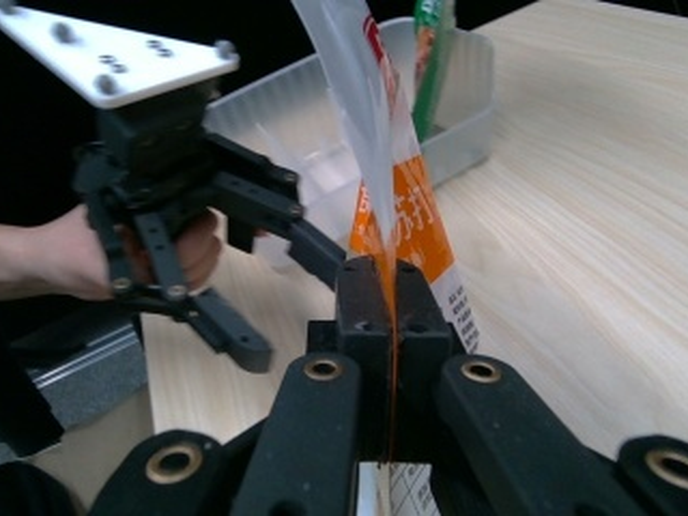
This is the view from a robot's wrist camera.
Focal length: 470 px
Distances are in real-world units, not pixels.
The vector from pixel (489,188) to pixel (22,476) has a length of 44.4cm.
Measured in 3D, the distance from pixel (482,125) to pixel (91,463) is 42.0cm.
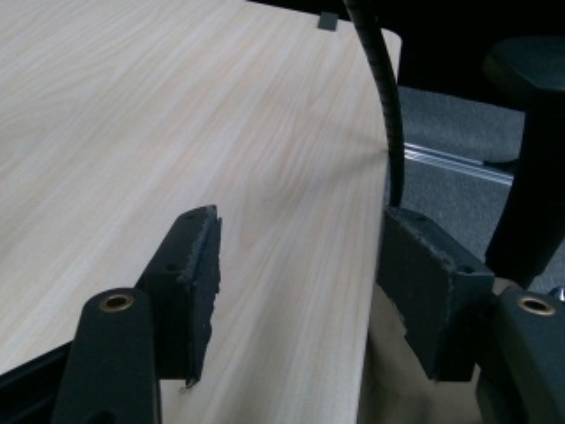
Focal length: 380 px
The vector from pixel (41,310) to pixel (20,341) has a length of 1.5cm.
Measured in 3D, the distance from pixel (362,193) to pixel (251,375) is 13.4cm.
